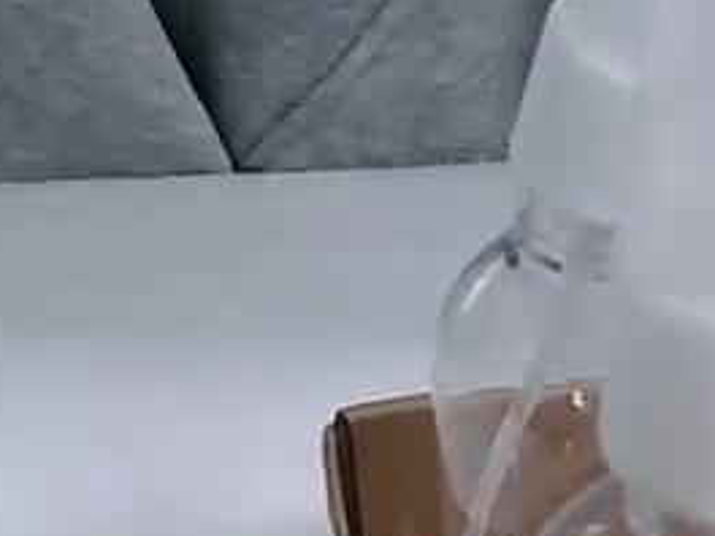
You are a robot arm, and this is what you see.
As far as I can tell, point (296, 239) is 38.1cm from the camera.
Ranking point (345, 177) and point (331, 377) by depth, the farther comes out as point (345, 177).
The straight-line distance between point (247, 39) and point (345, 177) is 5.3cm.
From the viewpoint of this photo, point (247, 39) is 40.8cm away.
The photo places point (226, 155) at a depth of 43.3cm.
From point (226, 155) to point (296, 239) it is 6.6cm.
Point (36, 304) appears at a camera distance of 36.3cm.
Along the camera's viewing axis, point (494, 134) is 42.4cm out.
